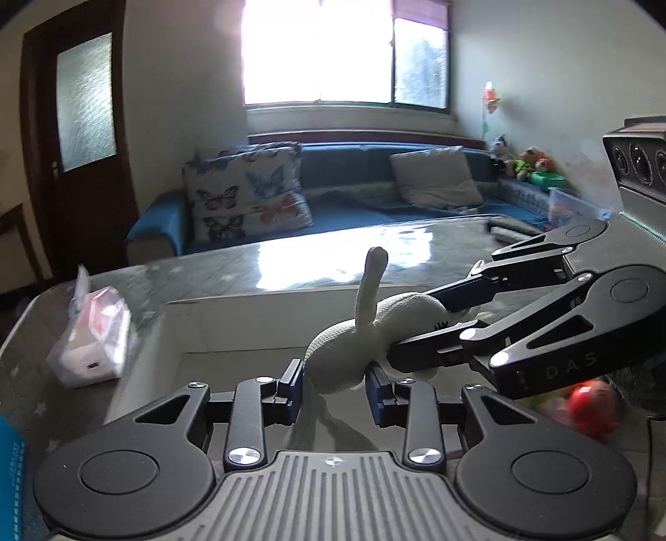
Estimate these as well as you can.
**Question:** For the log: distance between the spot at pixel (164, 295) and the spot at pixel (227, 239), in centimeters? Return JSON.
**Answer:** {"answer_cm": 106.3}

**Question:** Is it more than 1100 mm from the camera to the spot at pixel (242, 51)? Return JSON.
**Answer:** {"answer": true}

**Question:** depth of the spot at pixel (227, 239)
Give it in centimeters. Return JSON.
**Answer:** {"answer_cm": 141.3}

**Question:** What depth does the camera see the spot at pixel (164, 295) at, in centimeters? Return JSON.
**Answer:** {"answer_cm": 41.6}

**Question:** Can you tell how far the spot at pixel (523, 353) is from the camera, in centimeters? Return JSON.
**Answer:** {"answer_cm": 9.6}

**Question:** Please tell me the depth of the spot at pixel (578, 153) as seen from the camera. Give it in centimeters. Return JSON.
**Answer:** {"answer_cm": 150.9}

